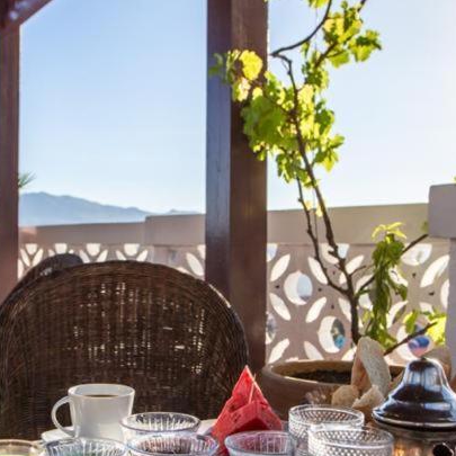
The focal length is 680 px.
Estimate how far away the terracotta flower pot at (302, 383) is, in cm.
215.0
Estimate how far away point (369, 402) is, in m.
0.956
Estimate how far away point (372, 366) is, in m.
1.083
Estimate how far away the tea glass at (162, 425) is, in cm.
99.8
